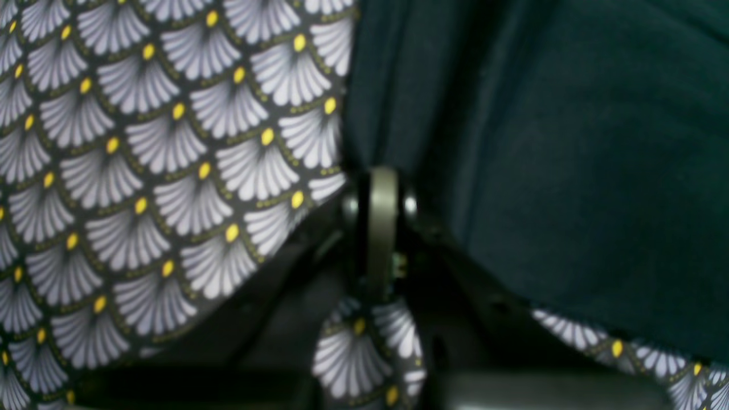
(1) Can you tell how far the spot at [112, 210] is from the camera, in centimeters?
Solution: 12.0 centimeters
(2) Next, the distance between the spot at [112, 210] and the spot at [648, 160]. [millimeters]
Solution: 210 millimeters
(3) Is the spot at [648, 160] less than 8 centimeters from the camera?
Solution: no
